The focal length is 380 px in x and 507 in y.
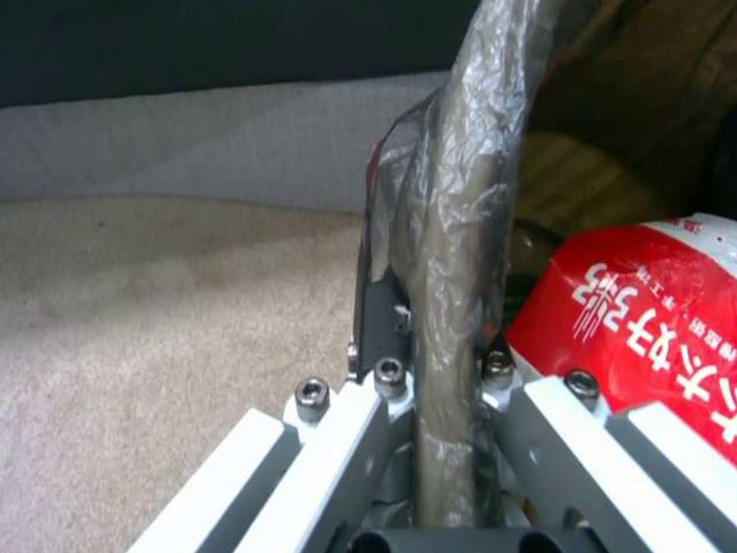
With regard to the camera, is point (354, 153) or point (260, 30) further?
point (354, 153)

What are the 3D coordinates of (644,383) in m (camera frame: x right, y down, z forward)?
(0.107, 0.031, 0.144)

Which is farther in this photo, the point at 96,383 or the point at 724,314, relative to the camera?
the point at 96,383

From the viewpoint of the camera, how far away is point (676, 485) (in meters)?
0.07

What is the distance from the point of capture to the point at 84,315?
439mm

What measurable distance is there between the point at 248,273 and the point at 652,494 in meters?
0.46

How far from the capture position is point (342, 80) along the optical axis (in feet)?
1.45

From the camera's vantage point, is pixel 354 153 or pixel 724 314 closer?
pixel 724 314

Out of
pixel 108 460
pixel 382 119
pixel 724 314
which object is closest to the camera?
pixel 724 314

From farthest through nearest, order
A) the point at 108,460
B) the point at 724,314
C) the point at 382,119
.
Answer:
1. the point at 382,119
2. the point at 108,460
3. the point at 724,314

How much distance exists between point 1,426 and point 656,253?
54.0 centimetres

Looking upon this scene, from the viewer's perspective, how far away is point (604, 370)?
15.2 centimetres

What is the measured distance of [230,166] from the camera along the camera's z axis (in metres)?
0.53

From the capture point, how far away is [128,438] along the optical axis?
359 millimetres

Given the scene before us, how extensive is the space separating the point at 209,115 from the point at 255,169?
7.9cm

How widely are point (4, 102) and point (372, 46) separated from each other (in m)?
0.40

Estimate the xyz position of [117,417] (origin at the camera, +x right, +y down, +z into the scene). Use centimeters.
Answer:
(-24.9, 10.5, 37.1)

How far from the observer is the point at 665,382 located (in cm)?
14.1

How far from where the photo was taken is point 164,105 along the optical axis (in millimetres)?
473

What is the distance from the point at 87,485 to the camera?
33.7 centimetres

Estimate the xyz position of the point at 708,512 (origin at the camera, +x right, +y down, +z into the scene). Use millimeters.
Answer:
(61, 32, 67)

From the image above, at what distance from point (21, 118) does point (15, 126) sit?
0.054ft

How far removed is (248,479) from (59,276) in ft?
1.79
